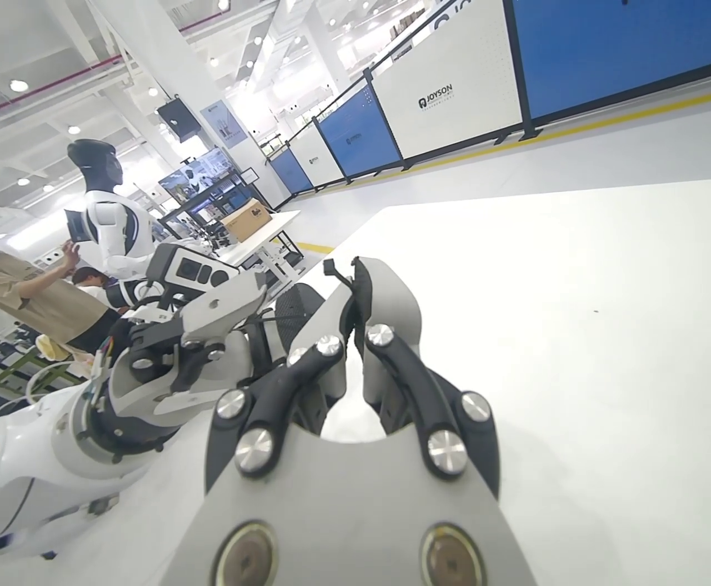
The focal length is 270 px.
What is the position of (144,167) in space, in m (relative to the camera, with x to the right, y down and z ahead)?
(-3.927, -2.036, 4.475)

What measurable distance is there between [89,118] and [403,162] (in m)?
5.526

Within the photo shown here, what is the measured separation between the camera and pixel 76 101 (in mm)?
3924

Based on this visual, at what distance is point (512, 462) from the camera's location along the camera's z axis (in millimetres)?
189

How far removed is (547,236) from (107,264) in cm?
161.1

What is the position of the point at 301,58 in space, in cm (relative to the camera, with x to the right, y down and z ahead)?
(-107.6, -407.3, 456.6)

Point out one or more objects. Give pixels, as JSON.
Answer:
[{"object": "zip tie", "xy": [330, 268]}]

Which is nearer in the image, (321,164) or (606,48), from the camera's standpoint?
(606,48)

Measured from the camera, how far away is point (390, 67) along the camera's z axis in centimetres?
236.0

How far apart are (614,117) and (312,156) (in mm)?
3608

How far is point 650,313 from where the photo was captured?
0.215 metres

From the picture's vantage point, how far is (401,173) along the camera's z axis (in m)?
2.903

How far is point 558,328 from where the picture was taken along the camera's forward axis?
24.5cm

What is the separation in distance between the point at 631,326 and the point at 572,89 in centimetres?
227.2

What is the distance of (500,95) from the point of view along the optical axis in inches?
76.78

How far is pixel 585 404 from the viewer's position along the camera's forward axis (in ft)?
0.634

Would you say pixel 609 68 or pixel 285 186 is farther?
pixel 285 186

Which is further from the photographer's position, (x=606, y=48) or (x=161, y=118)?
(x=161, y=118)
